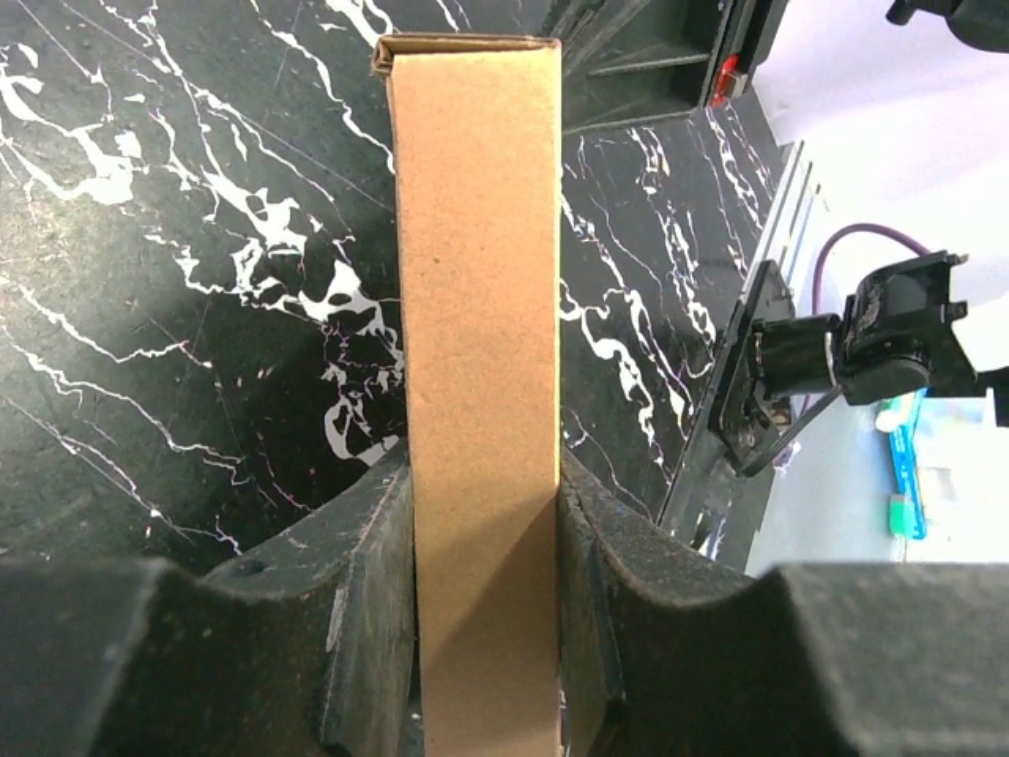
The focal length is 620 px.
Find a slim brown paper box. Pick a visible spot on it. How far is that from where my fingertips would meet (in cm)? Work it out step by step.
Where the fingertips would meet: pixel (485, 461), depth ~ 14.9 cm
Slim brown paper box: pixel (475, 101), depth ~ 10.3 cm
Ahead = object depth - fingertip depth = 10.3 - 14.9 = -4.6 cm
Right of the fingertips ~ -0.1 cm
Down from the fingertips ~ -6.6 cm
Distance = sqrt(ahead**2 + right**2 + down**2) = sqrt((-4.6)**2 + (-0.1)**2 + (-6.6)**2) = 8.0 cm
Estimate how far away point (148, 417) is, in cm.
18.3
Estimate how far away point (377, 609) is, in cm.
9.2
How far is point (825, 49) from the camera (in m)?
0.57
